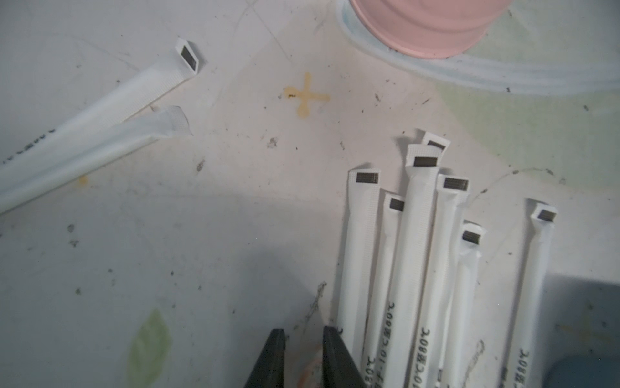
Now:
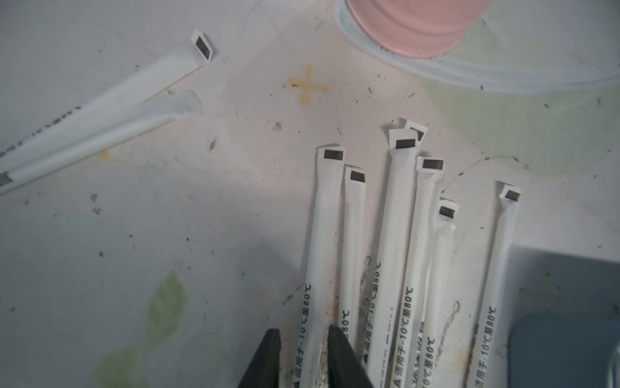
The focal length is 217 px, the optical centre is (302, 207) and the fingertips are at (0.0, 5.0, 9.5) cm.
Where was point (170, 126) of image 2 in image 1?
[154, 147]
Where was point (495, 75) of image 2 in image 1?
[524, 74]
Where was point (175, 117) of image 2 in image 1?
[158, 137]
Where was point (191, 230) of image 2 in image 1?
[177, 262]
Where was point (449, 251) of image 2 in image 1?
[474, 283]
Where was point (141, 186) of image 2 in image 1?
[122, 215]
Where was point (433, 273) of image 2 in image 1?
[454, 311]
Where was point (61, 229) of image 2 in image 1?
[36, 264]
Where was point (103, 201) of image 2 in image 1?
[81, 232]
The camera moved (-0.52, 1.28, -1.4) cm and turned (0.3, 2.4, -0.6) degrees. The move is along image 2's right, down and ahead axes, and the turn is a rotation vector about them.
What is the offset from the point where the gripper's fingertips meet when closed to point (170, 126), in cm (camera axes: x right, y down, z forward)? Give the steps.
Match in image 1: (154, 147)
Lens distortion: small
Without the rotation = (154, 147) rotated by (-0.3, -2.4, 0.6) degrees = (141, 145)
Shift in x = 141 - 170 = -29 px
Pixels from centre = 141 - 302 = -161 px
Depth = (focal length · move right - pixels from centre · move ahead) / shift = (217 · (-0.52) - (-161) · (-1.4)) / (-29) = (-112.84 - 225.4) / (-29) = -338.24 / (-29) = 11.7 cm
Right of the camera ≈ -7.1 cm
Down from the camera ≈ -4.1 cm
From the fingertips = (right, down, depth) - fingertips = (-7.1, -4.1, 11.7) - (0.0, 5.0, 9.5) = (-7.1, -9.1, 2.2) cm
Between the fingers? no
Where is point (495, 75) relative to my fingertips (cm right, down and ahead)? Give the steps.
Match in image 1: (524, 74)
Lens distortion: small
Without the rotation = (524, 74) rotated by (-0.3, -2.4, 0.6) degrees = (507, 83)
Shift in x = 507 - 495 = 12 px
Pixels from centre = 507 - 302 = 205 px
Depth = (focal length · move right - pixels from centre · move ahead) / shift = (217 · (-0.52) - 205 · (-1.4)) / 12 = (-112.84 - (-287)) / 12 = 174.16 / 12 = 14.5 cm
Right of the camera ≈ 12.9 cm
Down from the camera ≈ -8.3 cm
From the fingertips = (right, down, depth) - fingertips = (12.9, -8.3, 14.5) - (0.0, 5.0, 9.5) = (12.9, -13.3, 5.0) cm
Between the fingers? no
